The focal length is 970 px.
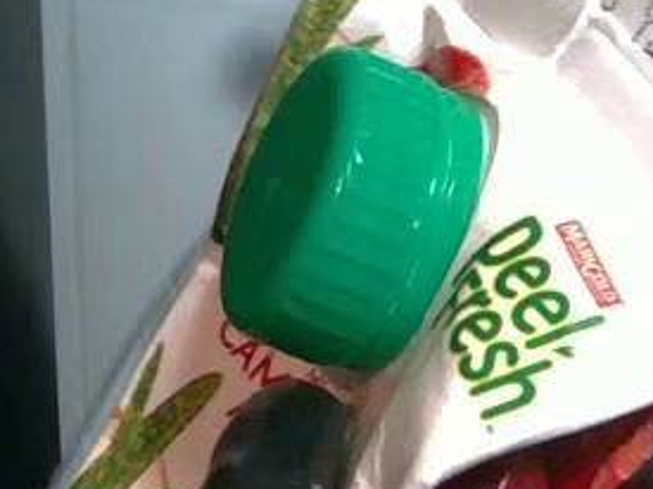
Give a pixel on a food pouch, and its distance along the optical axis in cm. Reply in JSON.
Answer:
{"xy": [559, 333], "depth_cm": 7.6}

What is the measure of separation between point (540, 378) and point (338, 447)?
0.018 metres

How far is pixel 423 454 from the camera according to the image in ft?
0.237

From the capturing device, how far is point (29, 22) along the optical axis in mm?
544

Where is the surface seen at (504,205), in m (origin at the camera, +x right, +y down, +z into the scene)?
(0.016, -0.003, 0.088)

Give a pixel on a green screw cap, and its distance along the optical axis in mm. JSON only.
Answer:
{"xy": [352, 205], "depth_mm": 86}

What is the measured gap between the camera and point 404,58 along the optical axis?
0.360 feet

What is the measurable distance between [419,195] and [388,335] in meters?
0.013

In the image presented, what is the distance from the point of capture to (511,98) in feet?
0.318

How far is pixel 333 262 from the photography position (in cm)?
8.7

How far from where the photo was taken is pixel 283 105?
103 millimetres

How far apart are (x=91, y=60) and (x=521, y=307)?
53.7 cm

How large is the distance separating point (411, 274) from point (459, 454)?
0.020 meters

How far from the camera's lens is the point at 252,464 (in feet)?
0.249

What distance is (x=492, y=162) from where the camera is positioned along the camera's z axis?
92mm

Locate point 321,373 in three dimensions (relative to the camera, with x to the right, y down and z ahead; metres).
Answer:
(0.000, 0.014, 0.102)
